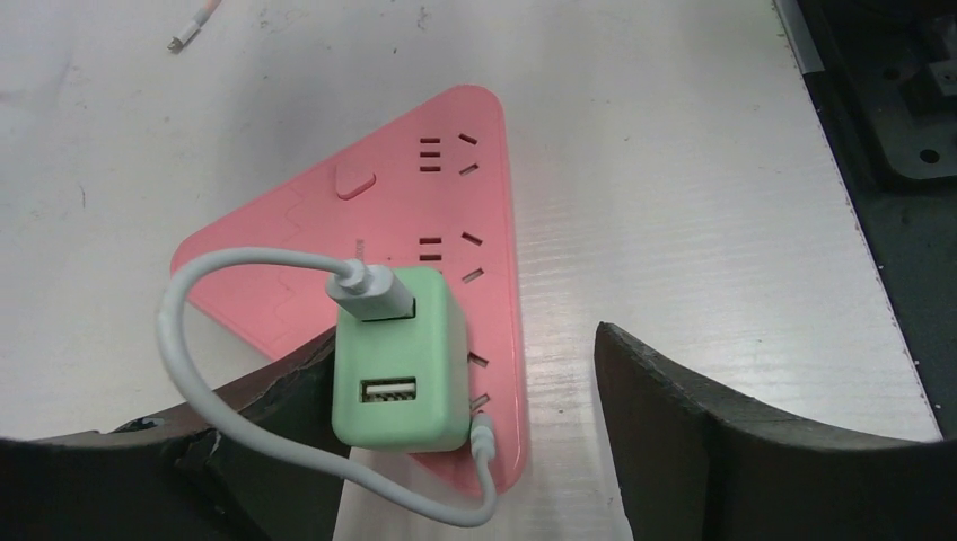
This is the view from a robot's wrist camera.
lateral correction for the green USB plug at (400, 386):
left
